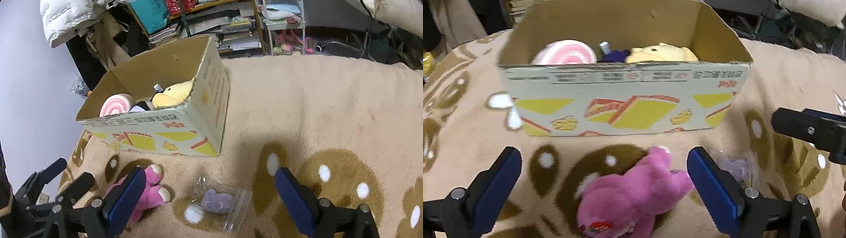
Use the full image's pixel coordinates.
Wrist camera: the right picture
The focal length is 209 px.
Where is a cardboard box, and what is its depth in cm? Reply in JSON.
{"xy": [625, 103], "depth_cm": 19.5}
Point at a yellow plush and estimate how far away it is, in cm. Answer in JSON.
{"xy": [662, 54], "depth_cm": 25.5}
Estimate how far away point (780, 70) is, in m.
0.328
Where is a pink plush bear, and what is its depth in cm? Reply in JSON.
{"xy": [628, 199], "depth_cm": 16.0}
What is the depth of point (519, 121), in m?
0.253
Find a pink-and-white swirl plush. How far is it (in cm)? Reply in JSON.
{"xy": [567, 54], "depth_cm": 21.6}
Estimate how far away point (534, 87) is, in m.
0.173
